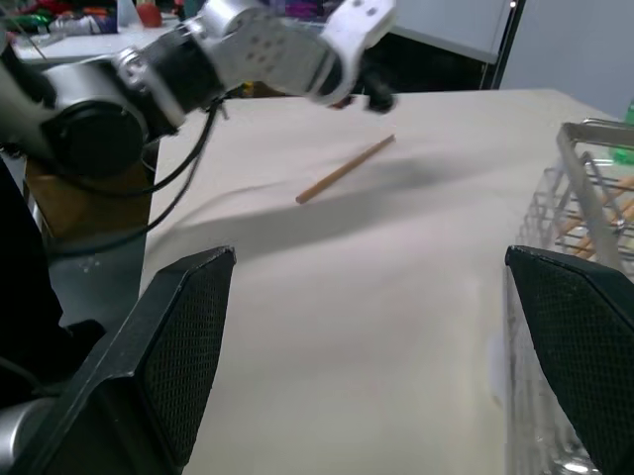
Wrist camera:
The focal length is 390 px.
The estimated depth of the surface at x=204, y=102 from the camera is 303 mm.
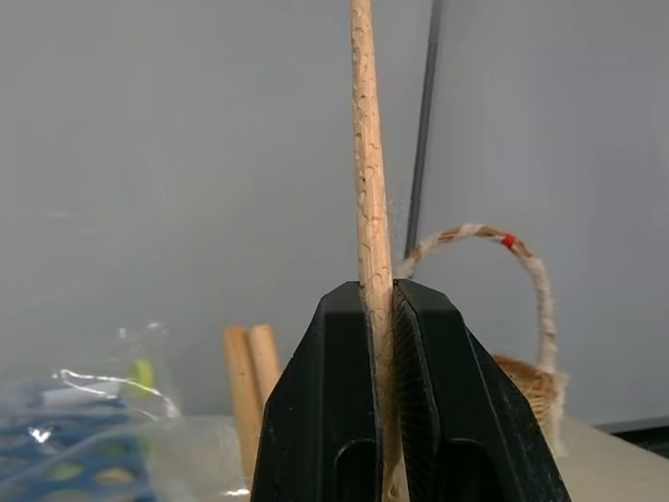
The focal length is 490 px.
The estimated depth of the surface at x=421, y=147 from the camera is 785 mm.
